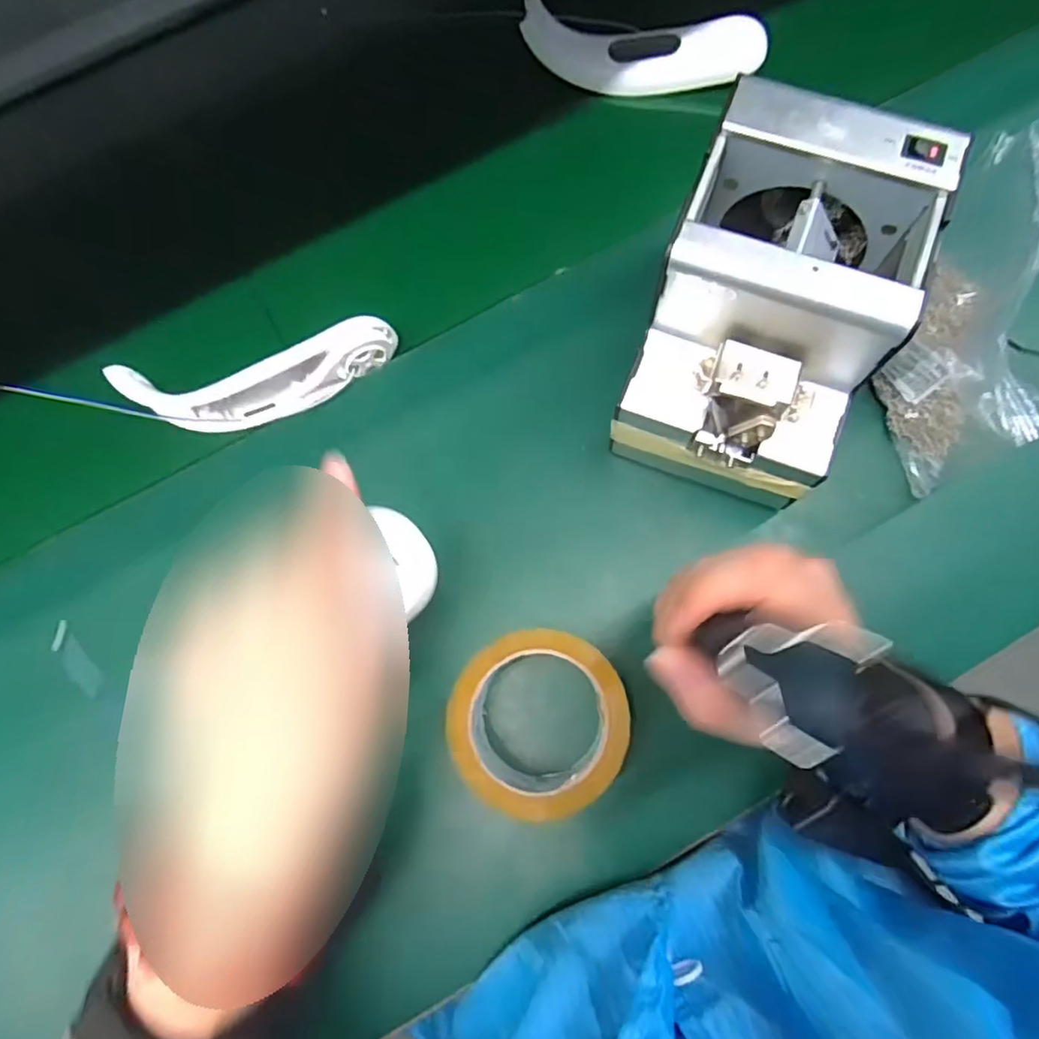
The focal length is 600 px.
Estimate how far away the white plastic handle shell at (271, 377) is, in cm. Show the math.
Edge pixels: (116, 391), (398, 336)
True size ~ 20.6 cm
Apparent size = sqrt((398 - 116)**2 + (391 - 336)**2) = 287 px
Distance from the camera = focal length * true size / apparent size = 600 * 20.6 / 287 = 43.1 cm
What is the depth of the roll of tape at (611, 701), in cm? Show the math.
Edge pixels: (539, 628), (539, 822)
True size ~ 11.9 cm
Apparent size = 822 - 628 = 194 px
Distance from the camera = focal length * true size / apparent size = 600 * 11.9 / 194 = 36.8 cm
